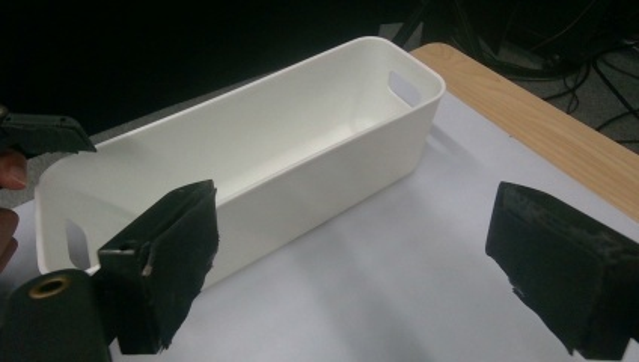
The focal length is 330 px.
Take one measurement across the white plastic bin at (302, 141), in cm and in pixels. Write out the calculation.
Real size ≈ 12.4 cm
Opposite edges: (211, 100), (272, 251)
Size in pixels = √((272 - 211)² + (251 - 100)²) = 163 px
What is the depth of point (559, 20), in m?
1.173
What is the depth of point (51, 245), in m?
0.187
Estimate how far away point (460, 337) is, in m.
0.223
